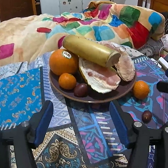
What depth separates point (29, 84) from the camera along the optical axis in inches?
9.17

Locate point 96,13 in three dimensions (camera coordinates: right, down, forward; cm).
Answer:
(11.9, -63.4, 84.6)

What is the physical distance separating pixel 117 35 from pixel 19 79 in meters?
0.497

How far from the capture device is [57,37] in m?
0.414

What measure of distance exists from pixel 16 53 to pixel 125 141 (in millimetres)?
501

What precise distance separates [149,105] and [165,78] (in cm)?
11.2

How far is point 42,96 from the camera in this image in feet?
0.700

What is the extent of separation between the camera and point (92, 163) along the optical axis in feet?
0.415

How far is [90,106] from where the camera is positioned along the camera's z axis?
19.6cm

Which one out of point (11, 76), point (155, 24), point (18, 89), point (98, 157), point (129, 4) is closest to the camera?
point (98, 157)

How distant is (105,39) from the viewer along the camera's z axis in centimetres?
51.5

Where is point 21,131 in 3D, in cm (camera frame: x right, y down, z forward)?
(-4.4, 3.5, 6.4)

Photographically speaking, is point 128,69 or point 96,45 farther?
point 128,69

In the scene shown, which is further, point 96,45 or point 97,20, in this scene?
point 97,20

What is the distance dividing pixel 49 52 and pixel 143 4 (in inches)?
62.94

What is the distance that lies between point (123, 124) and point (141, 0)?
178.8cm

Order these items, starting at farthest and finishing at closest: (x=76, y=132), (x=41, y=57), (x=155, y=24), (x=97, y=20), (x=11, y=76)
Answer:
(x=97, y=20)
(x=155, y=24)
(x=41, y=57)
(x=11, y=76)
(x=76, y=132)

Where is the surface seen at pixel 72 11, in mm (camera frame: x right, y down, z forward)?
(-167, -1075, 1376)

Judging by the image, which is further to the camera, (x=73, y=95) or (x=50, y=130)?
(x=73, y=95)

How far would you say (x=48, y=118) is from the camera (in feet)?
0.315

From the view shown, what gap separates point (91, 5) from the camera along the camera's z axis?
0.894m

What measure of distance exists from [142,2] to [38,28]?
5.030ft

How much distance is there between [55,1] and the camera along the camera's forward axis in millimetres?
1458
